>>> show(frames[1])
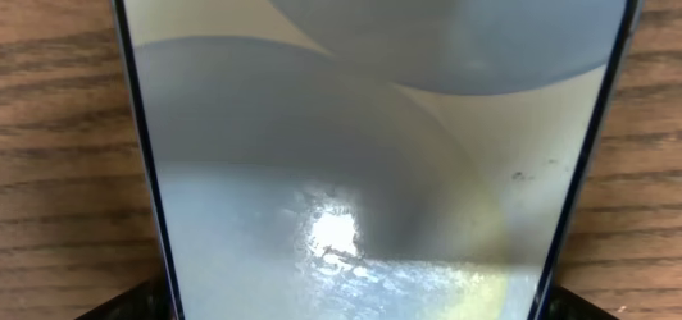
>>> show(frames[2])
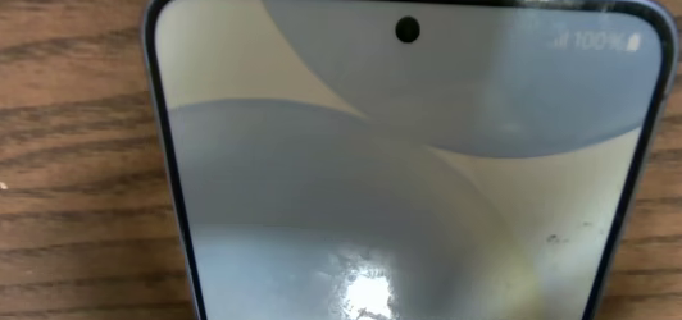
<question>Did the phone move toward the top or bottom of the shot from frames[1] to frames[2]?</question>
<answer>Bottom</answer>
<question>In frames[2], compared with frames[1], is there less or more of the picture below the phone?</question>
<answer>Less</answer>
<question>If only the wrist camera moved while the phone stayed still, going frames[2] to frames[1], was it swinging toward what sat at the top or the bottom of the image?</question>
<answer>The bottom</answer>
